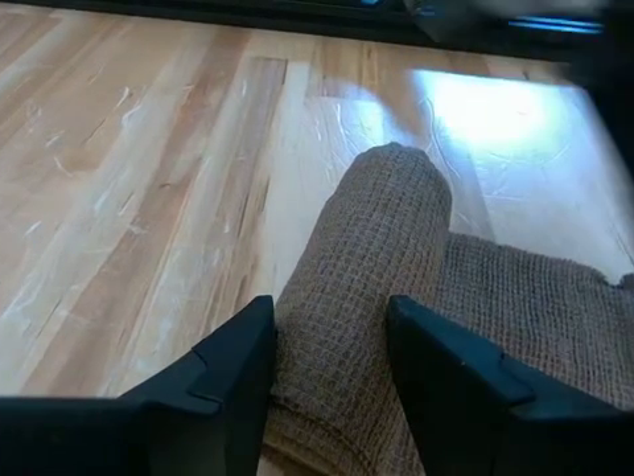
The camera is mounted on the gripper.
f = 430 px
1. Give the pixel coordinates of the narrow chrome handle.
I don't see a narrow chrome handle.
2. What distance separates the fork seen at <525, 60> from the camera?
I don't see any fork in this image.
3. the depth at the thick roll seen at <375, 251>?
I'd estimate 123 mm.
